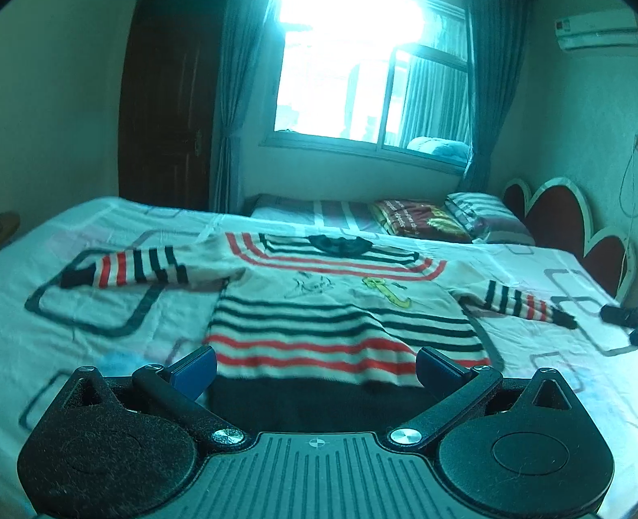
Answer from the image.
distance between the spot at <516, 150> and the spot at <462, 212> (m) = 0.97
camera depth of the spot at <404, 35> (m) = 1.84
the spot at <462, 212> observed depth (m) = 1.93
the spot at <447, 175> depth from viewpoint (m) = 2.30
3D dist the spot at <508, 121> to the spot at <447, 175> (m) = 0.77
the spot at <516, 150> depth (m) = 2.10
